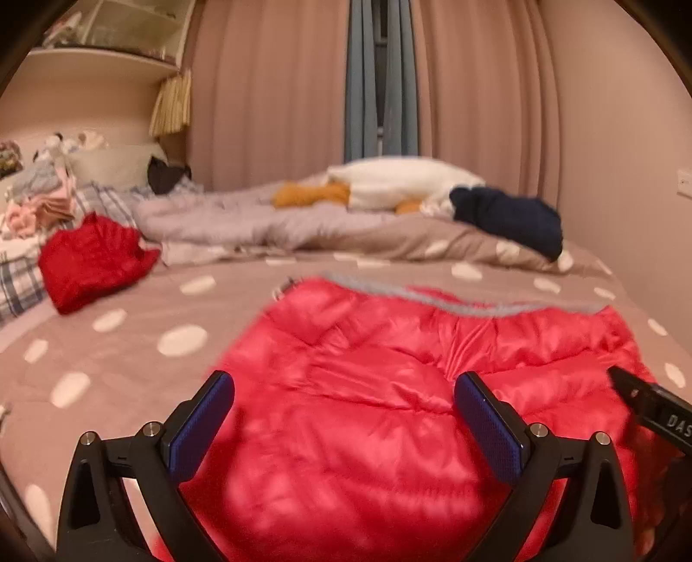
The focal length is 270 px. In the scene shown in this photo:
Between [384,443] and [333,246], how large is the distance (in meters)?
0.507

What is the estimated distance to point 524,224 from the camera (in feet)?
1.733

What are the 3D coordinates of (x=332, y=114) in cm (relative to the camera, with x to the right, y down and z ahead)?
(-7.0, -95.3, 117.3)

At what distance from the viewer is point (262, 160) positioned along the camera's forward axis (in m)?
1.333

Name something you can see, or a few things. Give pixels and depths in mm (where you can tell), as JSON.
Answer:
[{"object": "shiny red puffer jacket", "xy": [389, 388], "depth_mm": 116}, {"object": "darker red garment", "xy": [91, 259]}]

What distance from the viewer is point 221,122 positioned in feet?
4.035

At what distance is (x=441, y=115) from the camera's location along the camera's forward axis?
3.530 feet

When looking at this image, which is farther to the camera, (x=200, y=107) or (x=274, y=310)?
(x=200, y=107)

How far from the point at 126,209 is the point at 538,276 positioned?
1371 millimetres

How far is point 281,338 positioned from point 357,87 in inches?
56.55

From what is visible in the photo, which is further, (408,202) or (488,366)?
(408,202)

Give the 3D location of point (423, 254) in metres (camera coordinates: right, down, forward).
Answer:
(0.163, -0.086, 0.541)

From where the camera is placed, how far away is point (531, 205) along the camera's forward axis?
0.557 m

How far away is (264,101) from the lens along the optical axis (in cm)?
116.8

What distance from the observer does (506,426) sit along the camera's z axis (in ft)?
0.222

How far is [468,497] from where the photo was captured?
0.071 m

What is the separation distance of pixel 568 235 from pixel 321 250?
4.690 feet
